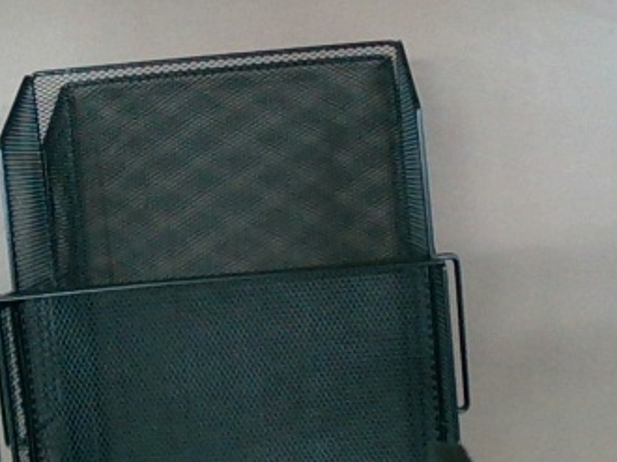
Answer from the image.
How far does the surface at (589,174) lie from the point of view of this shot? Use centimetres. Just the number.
54.3
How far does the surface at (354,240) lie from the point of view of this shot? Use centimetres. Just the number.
54.0
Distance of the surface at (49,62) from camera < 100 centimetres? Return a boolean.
True
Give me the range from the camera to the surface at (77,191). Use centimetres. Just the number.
52.9
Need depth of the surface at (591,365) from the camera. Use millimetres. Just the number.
555
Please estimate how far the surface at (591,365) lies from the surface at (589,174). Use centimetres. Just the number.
14.2
